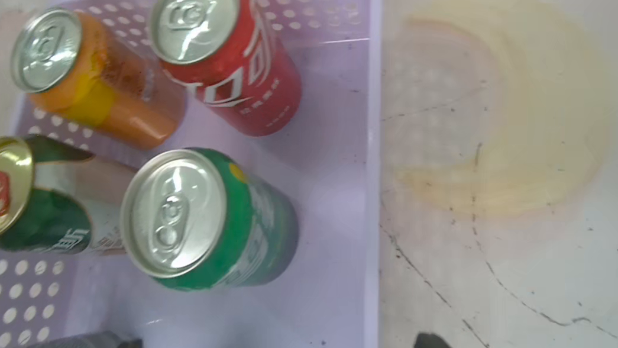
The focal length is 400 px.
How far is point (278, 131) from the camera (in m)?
0.305
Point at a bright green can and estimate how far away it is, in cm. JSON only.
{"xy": [207, 220], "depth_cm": 17.8}
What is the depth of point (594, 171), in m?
0.234
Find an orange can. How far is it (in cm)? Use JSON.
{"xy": [89, 79], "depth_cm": 24.2}
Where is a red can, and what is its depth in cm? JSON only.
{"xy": [219, 50], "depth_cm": 20.4}
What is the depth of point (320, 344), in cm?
25.3
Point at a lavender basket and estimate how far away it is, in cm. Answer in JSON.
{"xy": [294, 328], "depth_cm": 26.1}
